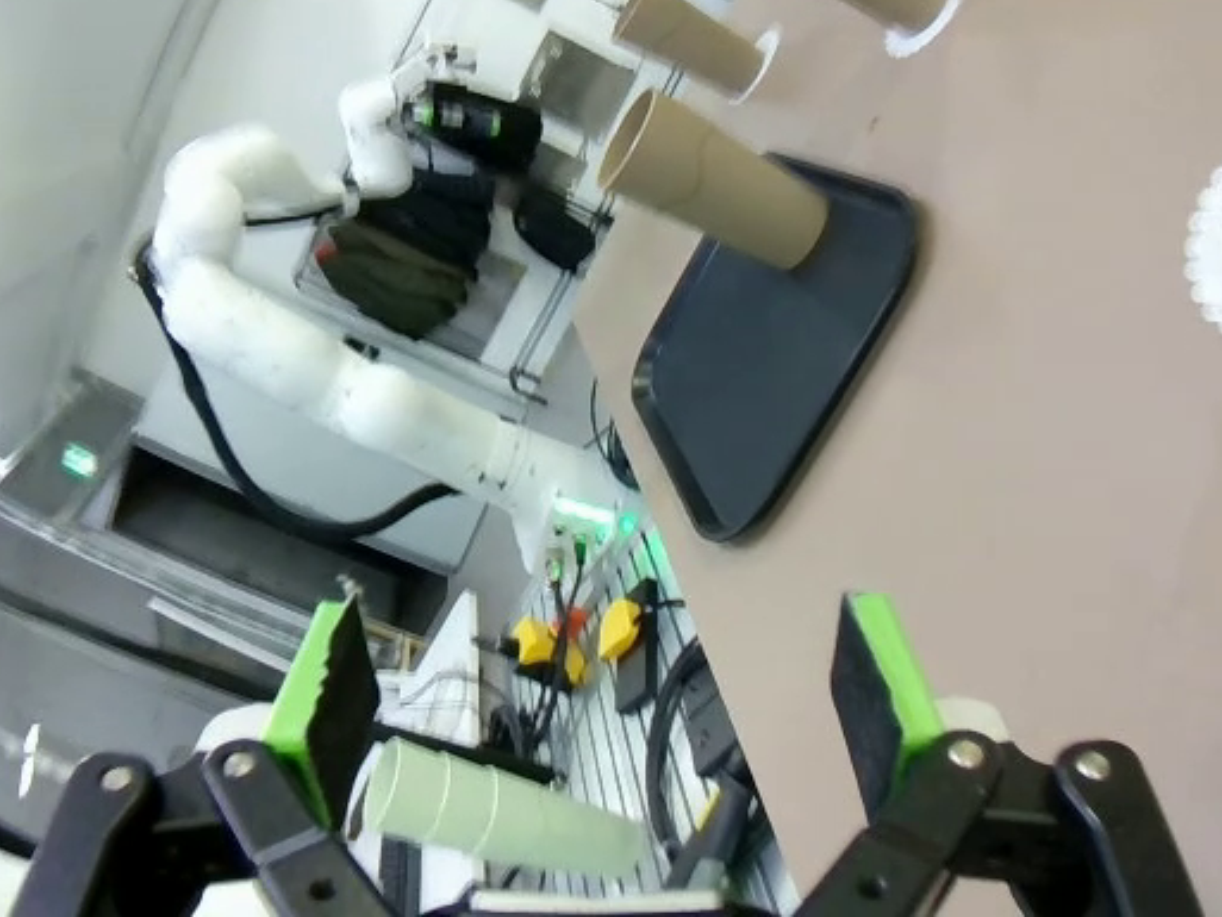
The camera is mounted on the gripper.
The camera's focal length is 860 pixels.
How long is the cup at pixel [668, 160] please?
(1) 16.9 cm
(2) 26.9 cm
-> 1
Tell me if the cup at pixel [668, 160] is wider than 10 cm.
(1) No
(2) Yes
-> 1
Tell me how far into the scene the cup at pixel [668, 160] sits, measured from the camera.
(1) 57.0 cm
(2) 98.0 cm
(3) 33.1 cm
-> 1
